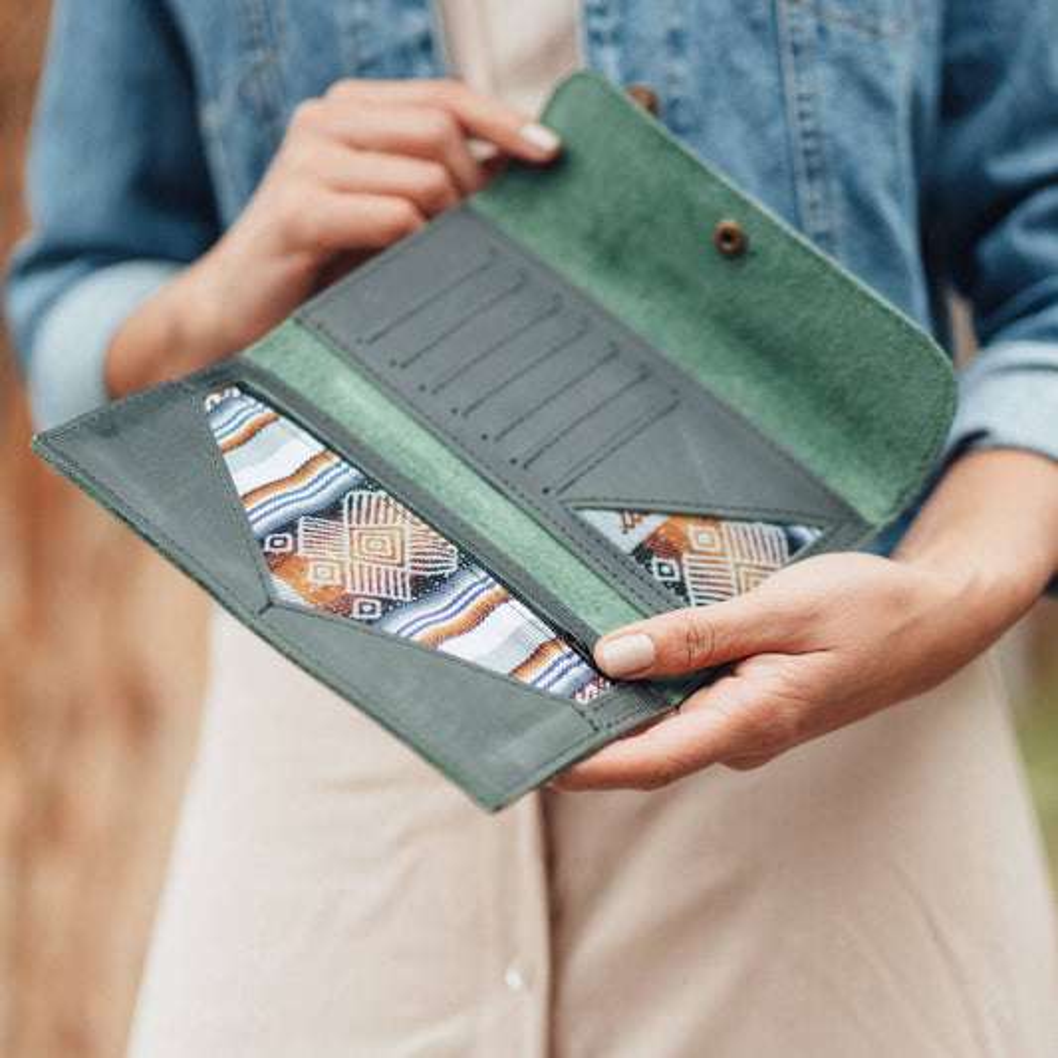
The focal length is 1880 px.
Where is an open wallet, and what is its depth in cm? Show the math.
Pixel: (534, 447)
Edge pixels: (169, 558), (908, 320)
Span in pixels = √((908 - 169)² + (558 - 320)²) = 776 px
Real span ≈ 24.0 cm
Distance from the camera = focal length × real span / span in pixels = 1880 × 24.0 / 776 = 58.1 cm
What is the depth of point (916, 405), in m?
0.590
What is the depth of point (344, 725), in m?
0.635
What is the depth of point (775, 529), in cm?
58.2
